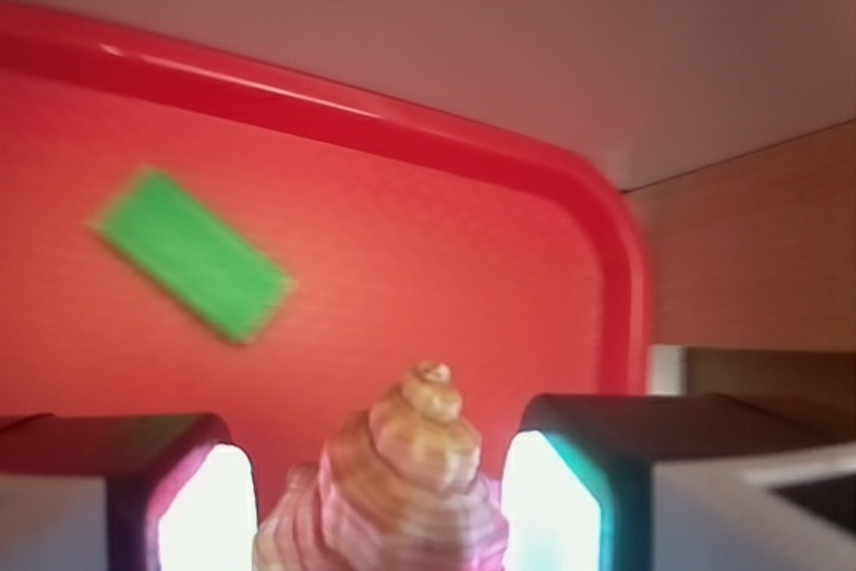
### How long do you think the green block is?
Around 2.4 inches long.

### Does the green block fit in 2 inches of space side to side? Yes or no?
yes

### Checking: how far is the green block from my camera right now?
About 6.5 inches.

